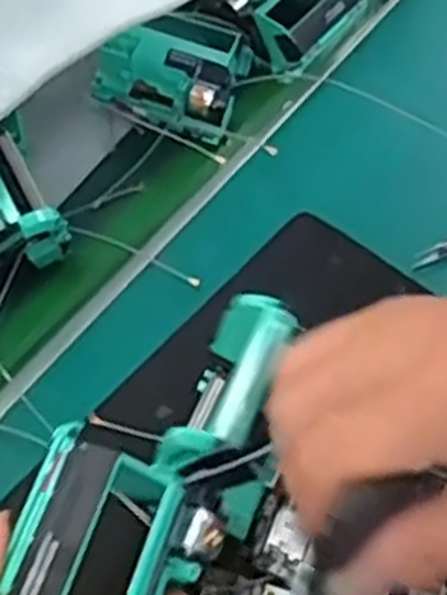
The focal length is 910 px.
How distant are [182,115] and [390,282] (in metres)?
0.13

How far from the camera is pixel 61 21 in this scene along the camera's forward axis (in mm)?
359

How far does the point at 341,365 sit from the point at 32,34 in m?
0.18

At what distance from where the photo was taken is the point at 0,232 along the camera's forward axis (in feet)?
1.18

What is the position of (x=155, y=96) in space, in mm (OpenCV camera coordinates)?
(-34, -99, 440)

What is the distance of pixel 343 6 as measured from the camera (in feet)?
1.53

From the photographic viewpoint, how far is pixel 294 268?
428 mm

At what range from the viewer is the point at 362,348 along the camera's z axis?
0.932 ft

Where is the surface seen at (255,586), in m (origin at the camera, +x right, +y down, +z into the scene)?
(0.012, 0.100, 0.344)

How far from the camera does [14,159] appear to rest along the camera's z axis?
0.42 m

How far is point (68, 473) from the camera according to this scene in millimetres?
263

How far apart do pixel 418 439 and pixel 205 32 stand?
0.26m

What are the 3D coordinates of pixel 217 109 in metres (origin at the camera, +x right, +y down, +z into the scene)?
(-0.003, -0.091, 0.434)

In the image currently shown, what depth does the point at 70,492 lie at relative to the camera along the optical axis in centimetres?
26.1

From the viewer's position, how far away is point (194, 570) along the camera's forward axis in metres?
0.28
